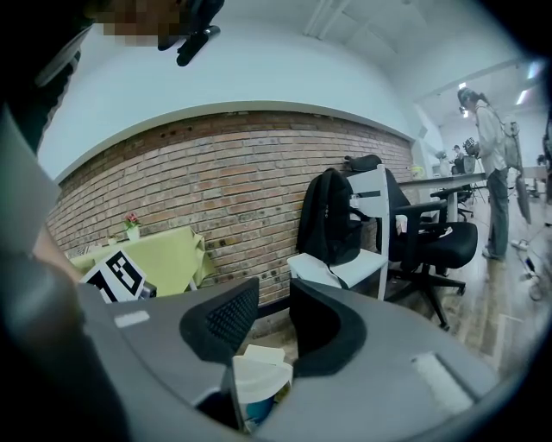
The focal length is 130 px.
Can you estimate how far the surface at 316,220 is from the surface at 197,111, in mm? 951
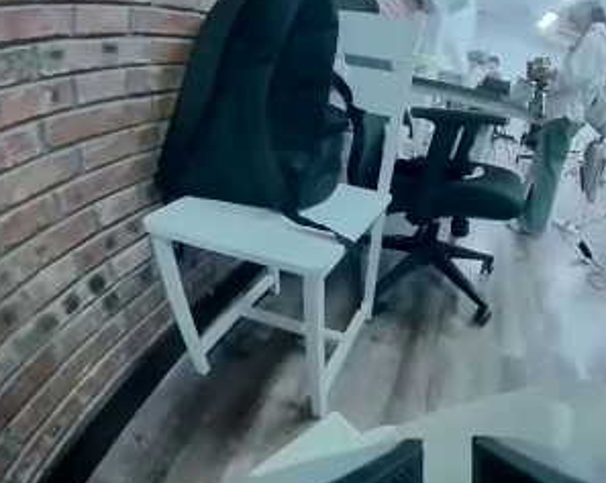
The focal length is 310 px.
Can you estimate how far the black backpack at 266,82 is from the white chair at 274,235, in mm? 286
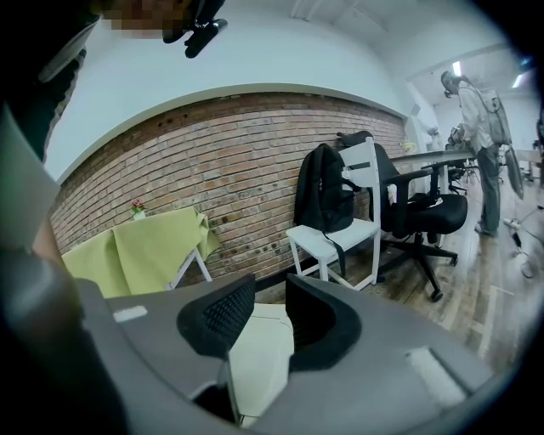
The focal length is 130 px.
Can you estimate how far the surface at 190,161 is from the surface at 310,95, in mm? 1100
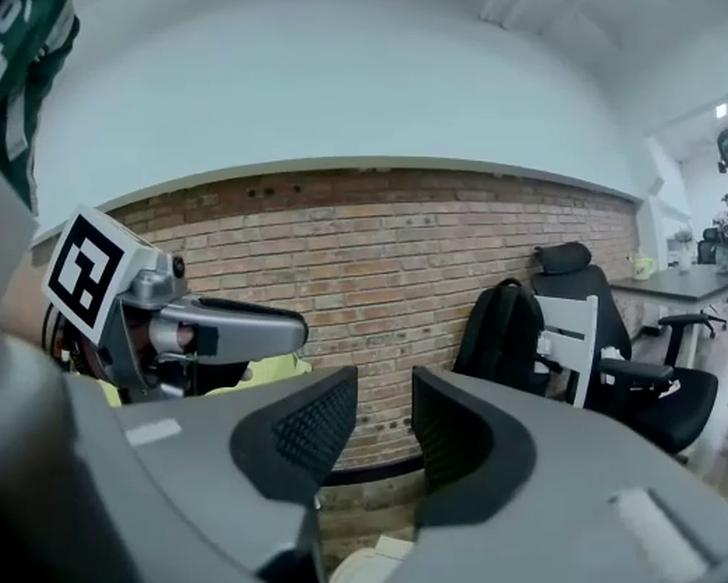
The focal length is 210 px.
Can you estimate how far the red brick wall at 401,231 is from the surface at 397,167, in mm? 268
